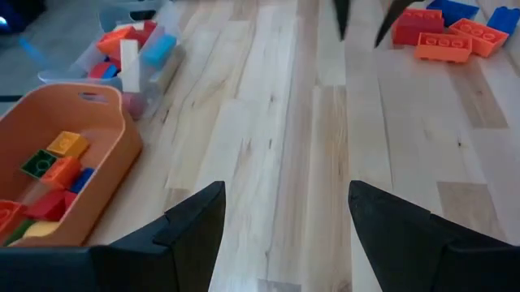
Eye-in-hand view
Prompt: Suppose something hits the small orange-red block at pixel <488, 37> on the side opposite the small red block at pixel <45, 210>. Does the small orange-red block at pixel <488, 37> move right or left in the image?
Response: left

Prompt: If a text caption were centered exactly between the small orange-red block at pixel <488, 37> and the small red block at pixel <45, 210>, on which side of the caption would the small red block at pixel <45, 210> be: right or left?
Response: left

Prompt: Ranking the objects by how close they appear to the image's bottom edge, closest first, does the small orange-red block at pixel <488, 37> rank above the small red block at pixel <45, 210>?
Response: no

